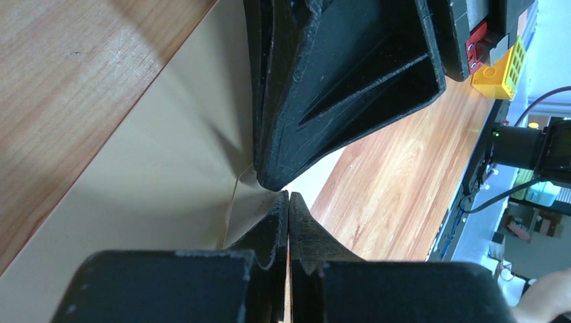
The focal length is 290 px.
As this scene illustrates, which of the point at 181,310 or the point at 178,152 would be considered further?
the point at 178,152

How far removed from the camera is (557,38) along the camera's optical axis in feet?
1.898

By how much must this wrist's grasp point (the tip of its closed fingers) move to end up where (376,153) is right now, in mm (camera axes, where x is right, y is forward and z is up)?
(66, 70, 25)

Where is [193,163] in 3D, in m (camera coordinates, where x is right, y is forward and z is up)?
(-0.038, 0.112, 0.000)

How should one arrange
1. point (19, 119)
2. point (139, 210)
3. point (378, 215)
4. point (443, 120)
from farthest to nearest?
point (443, 120), point (378, 215), point (139, 210), point (19, 119)

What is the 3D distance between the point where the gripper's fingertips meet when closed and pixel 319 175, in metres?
0.033

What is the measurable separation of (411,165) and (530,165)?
0.284 metres

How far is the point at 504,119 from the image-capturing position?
1.646 ft

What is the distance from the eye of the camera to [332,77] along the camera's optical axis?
9.7 cm

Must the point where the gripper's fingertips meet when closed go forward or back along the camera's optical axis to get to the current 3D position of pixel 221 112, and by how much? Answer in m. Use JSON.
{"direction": "back", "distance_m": 0.033}

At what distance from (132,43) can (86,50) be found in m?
0.013

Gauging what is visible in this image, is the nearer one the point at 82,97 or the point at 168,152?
the point at 82,97

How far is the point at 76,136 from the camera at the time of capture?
85 mm

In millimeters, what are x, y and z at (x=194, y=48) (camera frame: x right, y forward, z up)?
(-34, 104, 41)

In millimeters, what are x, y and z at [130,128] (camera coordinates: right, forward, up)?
(-52, 94, 12)

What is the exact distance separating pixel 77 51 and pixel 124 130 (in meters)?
0.025

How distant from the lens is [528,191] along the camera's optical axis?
11.230ft

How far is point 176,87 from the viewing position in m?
0.102

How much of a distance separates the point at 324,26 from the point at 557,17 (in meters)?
0.728

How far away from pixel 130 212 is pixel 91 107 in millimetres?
37

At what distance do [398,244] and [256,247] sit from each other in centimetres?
25.5

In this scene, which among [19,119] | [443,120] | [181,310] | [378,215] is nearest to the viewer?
[181,310]

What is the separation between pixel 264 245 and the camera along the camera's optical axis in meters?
0.081

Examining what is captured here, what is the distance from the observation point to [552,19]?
55.7cm

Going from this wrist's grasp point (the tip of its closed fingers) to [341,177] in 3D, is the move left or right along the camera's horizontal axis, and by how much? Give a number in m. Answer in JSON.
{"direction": "right", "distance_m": 0.035}

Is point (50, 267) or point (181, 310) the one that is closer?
point (181, 310)

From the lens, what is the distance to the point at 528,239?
17.768 feet
